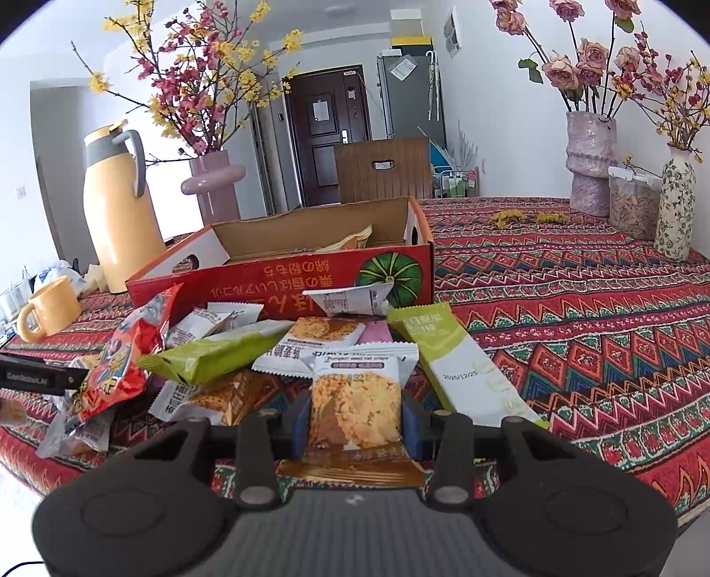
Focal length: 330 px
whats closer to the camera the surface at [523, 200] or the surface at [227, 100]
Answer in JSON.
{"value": "surface at [227, 100]"}

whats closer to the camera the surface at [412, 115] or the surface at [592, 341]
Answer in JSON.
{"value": "surface at [592, 341]"}

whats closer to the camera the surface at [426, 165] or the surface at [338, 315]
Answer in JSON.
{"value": "surface at [338, 315]"}

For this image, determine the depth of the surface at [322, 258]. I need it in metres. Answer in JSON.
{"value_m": 0.27}

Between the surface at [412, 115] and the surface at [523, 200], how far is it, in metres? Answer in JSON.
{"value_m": 2.58}

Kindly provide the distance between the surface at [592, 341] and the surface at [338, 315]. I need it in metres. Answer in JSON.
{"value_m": 0.22}

